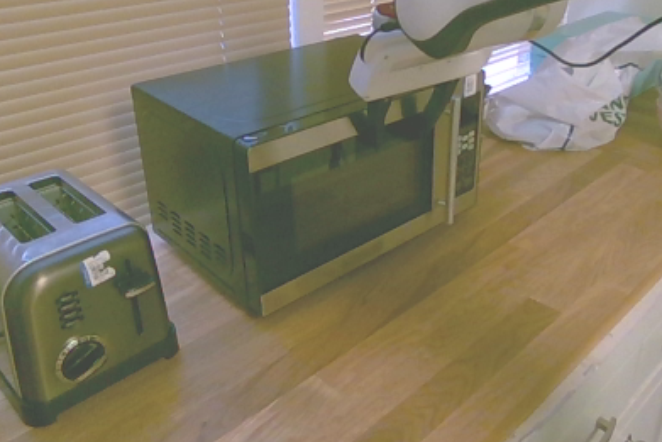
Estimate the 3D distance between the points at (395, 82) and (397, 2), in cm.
17.0
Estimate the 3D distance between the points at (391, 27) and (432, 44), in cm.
14.0
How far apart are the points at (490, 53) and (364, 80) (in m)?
0.19
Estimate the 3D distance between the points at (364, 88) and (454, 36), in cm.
19.3
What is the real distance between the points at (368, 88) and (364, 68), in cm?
2.5
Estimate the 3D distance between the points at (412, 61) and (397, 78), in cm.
2.6
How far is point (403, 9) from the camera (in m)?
0.61
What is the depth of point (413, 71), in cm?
79.3
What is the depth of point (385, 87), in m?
0.78
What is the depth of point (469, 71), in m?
0.86
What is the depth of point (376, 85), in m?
0.77
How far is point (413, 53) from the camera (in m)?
0.77
